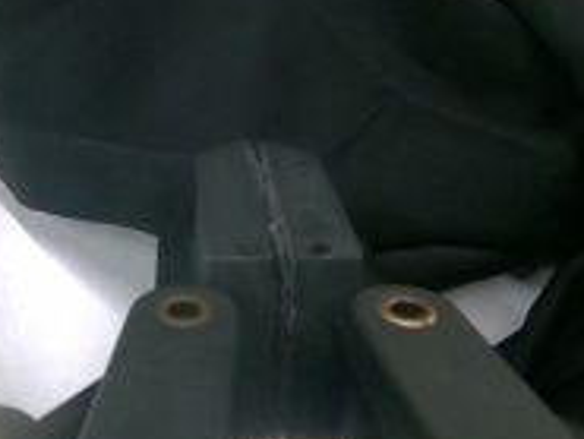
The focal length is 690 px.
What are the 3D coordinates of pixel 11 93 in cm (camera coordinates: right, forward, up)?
(-6.2, 14.3, 2.8)

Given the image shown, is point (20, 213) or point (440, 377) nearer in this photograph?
point (440, 377)

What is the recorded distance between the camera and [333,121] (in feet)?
0.440

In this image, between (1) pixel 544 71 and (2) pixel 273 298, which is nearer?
(2) pixel 273 298

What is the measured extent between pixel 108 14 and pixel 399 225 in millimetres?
81

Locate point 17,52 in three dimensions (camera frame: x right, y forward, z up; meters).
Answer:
(-0.063, 0.149, 0.039)

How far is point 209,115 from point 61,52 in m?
0.041

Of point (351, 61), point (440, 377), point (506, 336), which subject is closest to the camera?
point (440, 377)

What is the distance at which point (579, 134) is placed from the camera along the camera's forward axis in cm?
12.1

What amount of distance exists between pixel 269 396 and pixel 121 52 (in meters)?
0.092

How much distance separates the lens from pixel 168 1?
5.92 inches

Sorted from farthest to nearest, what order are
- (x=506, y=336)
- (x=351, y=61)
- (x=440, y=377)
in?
(x=351, y=61) > (x=506, y=336) > (x=440, y=377)

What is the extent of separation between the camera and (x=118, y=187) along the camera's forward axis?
0.420ft

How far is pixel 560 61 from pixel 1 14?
0.123 meters

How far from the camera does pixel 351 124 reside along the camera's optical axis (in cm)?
13.3

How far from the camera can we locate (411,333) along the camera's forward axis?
71 mm

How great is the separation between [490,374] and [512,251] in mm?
62

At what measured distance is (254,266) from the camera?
78 mm

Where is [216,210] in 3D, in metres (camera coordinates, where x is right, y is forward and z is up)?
(-0.010, 0.086, 0.001)

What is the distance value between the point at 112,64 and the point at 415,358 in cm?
10.4

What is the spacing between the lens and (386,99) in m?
0.135

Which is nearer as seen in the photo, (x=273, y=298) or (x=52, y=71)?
(x=273, y=298)

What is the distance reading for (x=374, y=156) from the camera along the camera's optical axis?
0.127m
